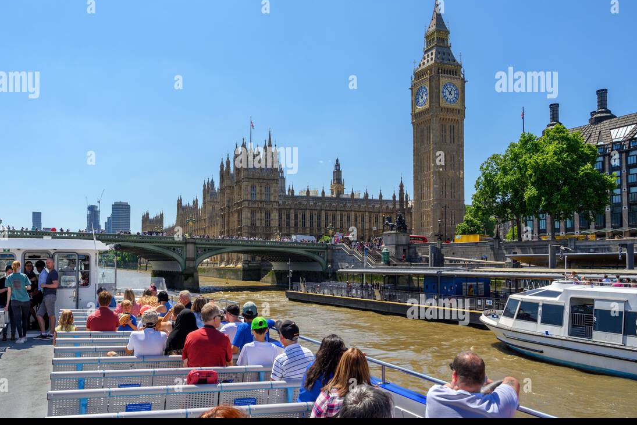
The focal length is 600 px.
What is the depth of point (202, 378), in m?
5.66
